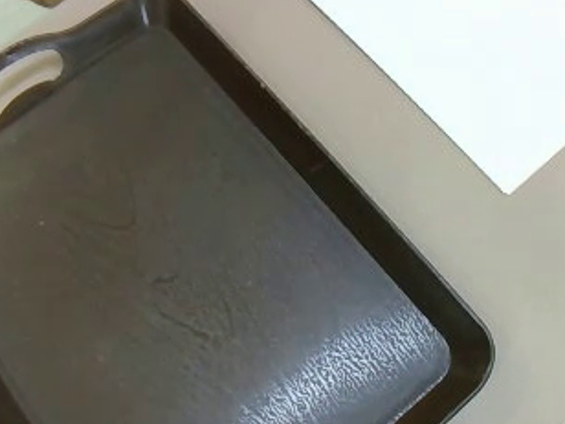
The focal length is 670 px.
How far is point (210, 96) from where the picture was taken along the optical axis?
49.1 cm

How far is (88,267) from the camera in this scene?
17.48 inches

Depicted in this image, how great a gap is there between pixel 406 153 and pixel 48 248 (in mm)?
266

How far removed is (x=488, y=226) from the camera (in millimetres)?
458

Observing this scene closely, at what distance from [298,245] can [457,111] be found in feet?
0.537

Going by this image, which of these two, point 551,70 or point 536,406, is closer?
point 536,406

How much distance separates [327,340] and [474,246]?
12.4cm

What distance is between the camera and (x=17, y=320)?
0.431 metres

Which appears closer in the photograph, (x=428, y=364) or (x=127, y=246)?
(x=428, y=364)

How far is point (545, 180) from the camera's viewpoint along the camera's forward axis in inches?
18.53

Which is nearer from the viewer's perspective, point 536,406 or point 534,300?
point 536,406

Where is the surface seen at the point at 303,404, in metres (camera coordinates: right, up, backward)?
(0.012, -0.123, -0.411)

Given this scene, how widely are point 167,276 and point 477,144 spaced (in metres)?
0.246

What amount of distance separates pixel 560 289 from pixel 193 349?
0.259 m

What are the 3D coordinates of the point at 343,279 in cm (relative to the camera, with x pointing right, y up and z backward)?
(4.1, -4.5, -44.1)

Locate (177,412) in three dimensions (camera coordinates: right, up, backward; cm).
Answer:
(-6.9, -12.7, -40.9)

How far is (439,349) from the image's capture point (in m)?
0.423

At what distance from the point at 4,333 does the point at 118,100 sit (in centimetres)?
19.0

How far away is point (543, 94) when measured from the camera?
1.632 ft

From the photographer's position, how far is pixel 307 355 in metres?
0.423

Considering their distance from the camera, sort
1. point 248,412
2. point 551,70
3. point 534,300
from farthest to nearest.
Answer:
point 551,70 > point 534,300 > point 248,412

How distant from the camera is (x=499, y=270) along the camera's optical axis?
44.6 cm

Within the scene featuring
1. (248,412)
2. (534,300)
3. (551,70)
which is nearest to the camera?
(248,412)
